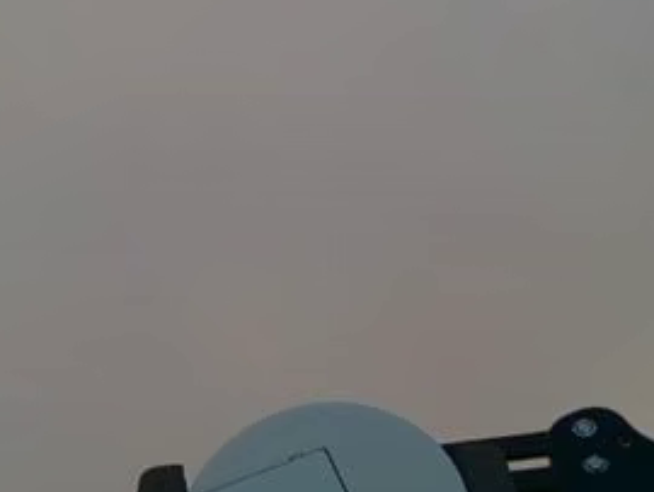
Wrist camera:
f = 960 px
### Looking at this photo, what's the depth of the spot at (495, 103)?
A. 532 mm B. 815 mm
A.

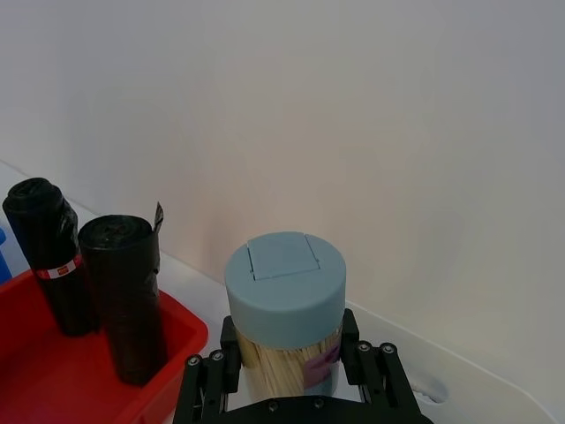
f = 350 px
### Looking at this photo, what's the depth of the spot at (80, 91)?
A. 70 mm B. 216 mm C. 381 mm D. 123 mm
C.

